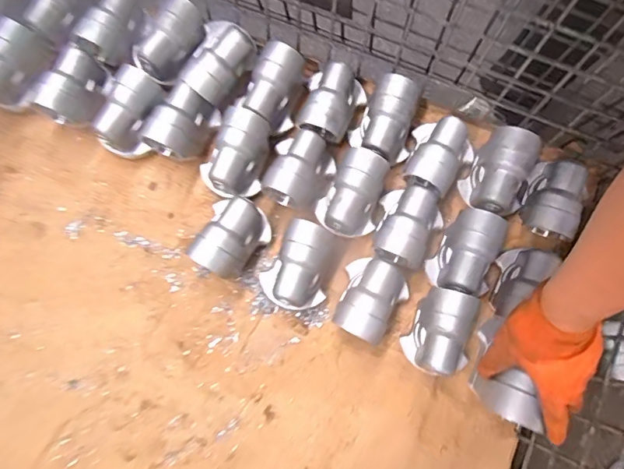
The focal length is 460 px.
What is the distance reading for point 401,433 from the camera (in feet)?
2.280

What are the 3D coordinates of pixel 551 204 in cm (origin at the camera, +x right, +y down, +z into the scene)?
(35.2, -4.4, 67.2)

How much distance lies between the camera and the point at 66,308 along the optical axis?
0.718m

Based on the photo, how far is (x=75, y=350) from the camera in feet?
2.328

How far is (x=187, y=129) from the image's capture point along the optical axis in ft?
2.434

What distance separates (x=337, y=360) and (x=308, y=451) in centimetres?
13.6

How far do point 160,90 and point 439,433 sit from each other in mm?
696

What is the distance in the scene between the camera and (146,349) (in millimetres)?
706

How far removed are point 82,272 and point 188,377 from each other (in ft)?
0.801

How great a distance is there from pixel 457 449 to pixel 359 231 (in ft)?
1.168

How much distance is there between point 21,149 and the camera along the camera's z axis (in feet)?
2.544

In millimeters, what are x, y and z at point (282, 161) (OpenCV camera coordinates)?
(-43, -106, 663)

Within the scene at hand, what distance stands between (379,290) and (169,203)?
372 mm

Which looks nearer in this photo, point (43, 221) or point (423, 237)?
point (423, 237)

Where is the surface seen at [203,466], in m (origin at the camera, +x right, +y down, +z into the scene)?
(-0.158, 0.337, 0.665)

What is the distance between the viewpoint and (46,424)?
0.686m

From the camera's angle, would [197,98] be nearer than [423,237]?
No

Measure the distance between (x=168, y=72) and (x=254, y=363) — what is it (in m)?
0.495

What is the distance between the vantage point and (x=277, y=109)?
73.5 centimetres

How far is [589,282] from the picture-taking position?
36.8 centimetres
